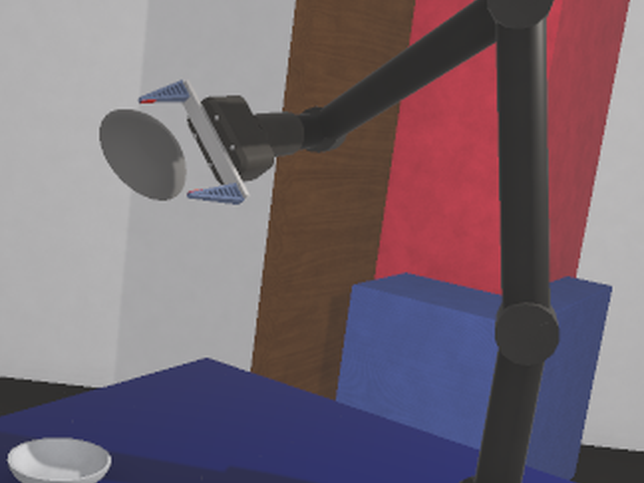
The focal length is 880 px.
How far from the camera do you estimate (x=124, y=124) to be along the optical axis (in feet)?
2.554

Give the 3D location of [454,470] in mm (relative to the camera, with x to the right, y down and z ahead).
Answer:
(136, 236, 912)

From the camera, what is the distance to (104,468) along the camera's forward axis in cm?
74.9

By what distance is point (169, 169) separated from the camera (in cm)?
79.0

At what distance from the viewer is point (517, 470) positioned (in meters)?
0.770

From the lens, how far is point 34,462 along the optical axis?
0.773 metres

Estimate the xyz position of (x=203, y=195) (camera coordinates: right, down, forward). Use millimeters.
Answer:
(-110, -43, 816)

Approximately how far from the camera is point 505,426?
762 mm

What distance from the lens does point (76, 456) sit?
791mm

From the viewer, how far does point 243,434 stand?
3.037ft

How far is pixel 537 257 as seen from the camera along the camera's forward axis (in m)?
0.740

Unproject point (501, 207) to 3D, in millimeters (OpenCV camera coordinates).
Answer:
(150, -28, 750)
